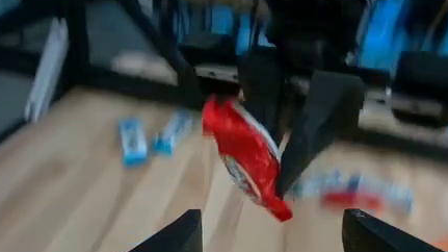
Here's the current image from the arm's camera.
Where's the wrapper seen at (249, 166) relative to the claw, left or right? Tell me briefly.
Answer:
Left.
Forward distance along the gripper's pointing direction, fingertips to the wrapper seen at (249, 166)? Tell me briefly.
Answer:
6.7 cm more.
